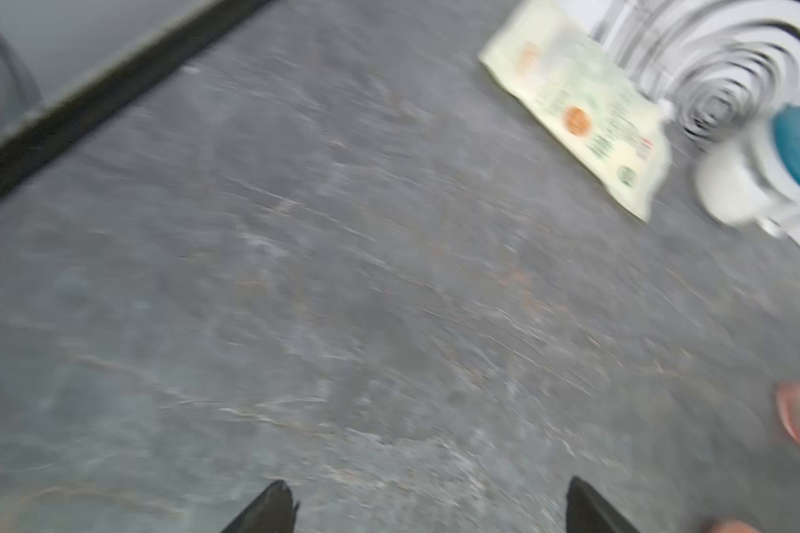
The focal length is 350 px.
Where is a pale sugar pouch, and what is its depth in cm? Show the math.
Location: (545, 61)
Endpoints: (507, 22), (663, 178)
Apparent size = sqrt((663 - 507)^2 + (178 - 22)^2) = 221 px
True size: about 21.3 cm
Depth = focal length * true size / apparent size = 350 * 21.3 / 221 = 33.7 cm
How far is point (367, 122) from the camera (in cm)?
26.2
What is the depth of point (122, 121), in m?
0.20
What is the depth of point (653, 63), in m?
0.41
